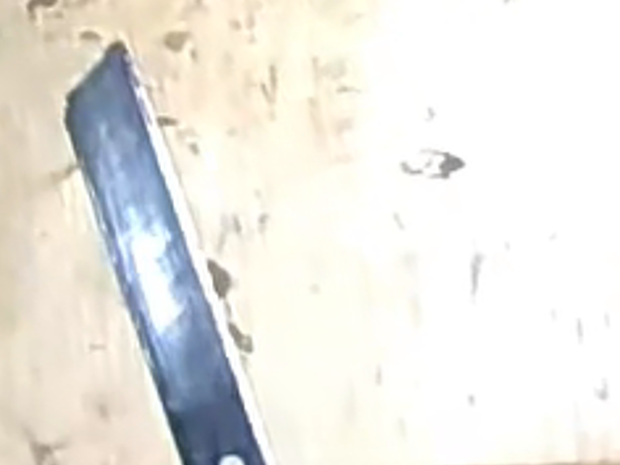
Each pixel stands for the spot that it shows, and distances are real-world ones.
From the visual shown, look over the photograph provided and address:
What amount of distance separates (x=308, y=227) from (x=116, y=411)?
56mm

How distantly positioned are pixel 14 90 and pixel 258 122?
5.3 cm

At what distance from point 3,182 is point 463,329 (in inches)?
4.02

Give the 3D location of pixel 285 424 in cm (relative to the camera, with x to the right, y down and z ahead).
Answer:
(-0.5, 4.0, 32.8)

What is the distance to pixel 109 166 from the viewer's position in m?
0.33

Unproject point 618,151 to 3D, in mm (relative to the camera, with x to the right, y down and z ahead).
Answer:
(65, -17, 341)

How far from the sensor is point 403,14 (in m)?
0.34

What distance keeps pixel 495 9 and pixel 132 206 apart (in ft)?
0.29

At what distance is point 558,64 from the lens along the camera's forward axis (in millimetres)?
342

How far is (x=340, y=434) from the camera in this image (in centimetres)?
32.9

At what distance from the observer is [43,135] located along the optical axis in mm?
327

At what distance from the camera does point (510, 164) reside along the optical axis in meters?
0.34

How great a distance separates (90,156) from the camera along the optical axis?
1.072 ft

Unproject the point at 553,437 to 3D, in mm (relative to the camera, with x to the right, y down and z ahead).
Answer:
(50, 43, 333)

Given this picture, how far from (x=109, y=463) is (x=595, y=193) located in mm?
118

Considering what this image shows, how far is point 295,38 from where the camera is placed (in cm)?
33.4

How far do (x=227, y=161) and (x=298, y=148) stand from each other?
0.60 inches

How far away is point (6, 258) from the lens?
1.063 ft
